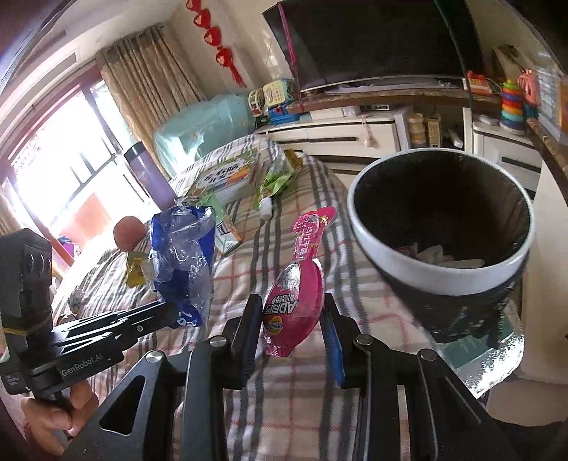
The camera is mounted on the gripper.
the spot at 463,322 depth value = 115 mm
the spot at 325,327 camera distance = 94 mm
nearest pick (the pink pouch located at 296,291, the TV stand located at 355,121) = The pink pouch
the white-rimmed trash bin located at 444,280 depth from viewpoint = 117 mm
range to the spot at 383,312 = 140 mm
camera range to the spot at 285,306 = 103 mm
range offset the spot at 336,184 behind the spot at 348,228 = 94 mm
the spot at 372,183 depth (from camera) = 236 mm
